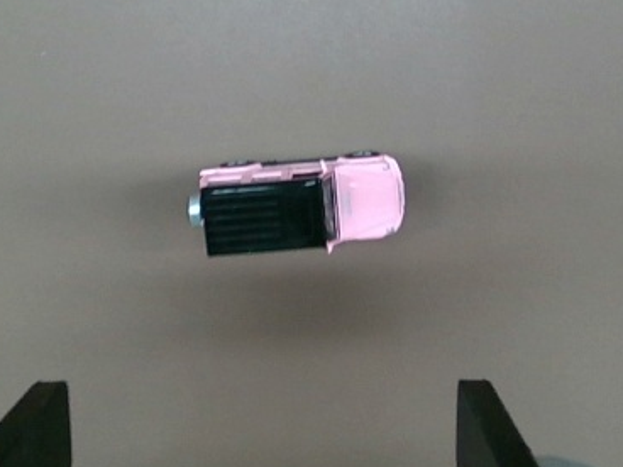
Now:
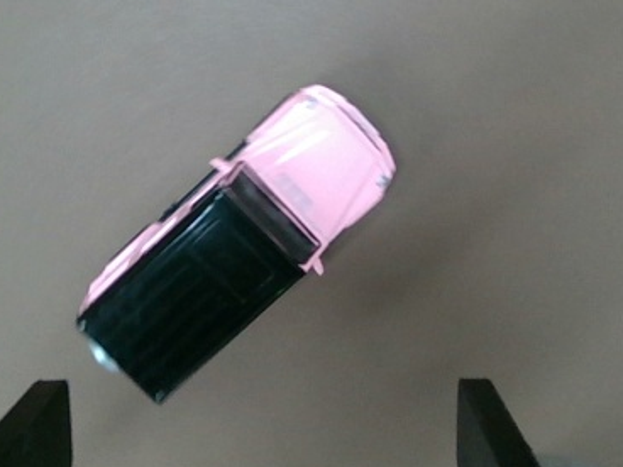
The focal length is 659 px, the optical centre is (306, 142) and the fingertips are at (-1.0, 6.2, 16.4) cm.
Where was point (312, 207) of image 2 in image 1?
[349, 218]
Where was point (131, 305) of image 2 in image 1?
[234, 201]
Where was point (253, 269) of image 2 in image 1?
[304, 227]
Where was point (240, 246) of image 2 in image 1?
[307, 211]
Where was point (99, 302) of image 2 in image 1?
[215, 187]
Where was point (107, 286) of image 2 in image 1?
[222, 181]
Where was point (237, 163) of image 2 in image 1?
[331, 171]
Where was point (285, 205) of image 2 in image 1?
[337, 207]
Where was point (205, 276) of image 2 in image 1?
[280, 214]
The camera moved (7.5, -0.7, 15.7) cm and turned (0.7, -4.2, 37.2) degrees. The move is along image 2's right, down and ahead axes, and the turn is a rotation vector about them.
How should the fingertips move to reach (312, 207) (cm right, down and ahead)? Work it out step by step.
In image 1: (349, 218)
Lens distortion: small
Corrected for the turn = (349, 218) rotated by (-0.7, 4.2, -37.2) degrees = (435, 169)
Shift in x = 435 - 312 = 123 px
Pixels from centre = 435 - 306 = 129 px
Depth = (focal length * move right - pixels from centre * move ahead) / shift = (659 * 7.5 - 129 * 15.7) / 123 = (4942.5 - 2025.3) / 123 = 2917.2 / 123 = 23.7 cm
Right of the camera = (x - centre x) * depth / focal length = (312 - 306) * 23.7 / 659 = 0.2 cm
Down from the camera = (y - centre y) * depth / focal length = (207 - 142) * 23.7 / 659 = 2.3 cm
Offset = (right, down, depth) - fingertips = (0.2, 2.3, 23.7) - (-1.0, 6.2, 16.4) = (1.2, -3.9, 7.3) cm
Between the fingers? no
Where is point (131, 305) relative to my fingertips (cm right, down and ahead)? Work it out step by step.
In image 1: (234, 201)
Lens distortion: small
Corrected for the turn = (234, 201) rotated by (-0.7, 4.2, -37.2) degrees = (332, 225)
Shift in x = 332 - 131 = 201 px
Pixels from centre = 332 - 306 = 26 px
Depth = (focal length * move right - pixels from centre * move ahead) / shift = (659 * 7.5 - 26 * 15.7) / 201 = (4942.5 - 408.2) / 201 = 4534.3 / 201 = 22.6 cm
Right of the camera = (x - centre x) * depth / focal length = (131 - 306) * 22.6 / 659 = -6.0 cm
Down from the camera = (y - centre y) * depth / focal length = (305 - 142) * 22.6 / 659 = 5.6 cm
Offset = (right, down, depth) - fingertips = (-6.0, 5.6, 22.6) - (-1.0, 6.2, 16.4) = (-5.0, -0.6, 6.2) cm
Between the fingers? no
